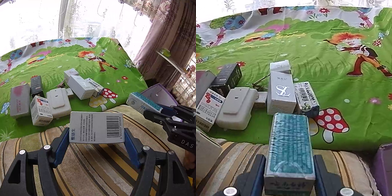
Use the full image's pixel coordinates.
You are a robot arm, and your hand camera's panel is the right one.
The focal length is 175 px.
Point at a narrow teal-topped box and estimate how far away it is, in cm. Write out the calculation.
Pixel: (289, 152)
Endpoints: (267, 153), (312, 157)
Apparent span = √((312 − 267)² + (157 − 153)²) = 45 px
Real span ≈ 3.0 cm
Depth = focal length × real span ÷ apparent span = 175 × 3.0 ÷ 45 = 11.7 cm
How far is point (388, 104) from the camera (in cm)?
29.3
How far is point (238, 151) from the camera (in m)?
0.209
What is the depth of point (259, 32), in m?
0.631
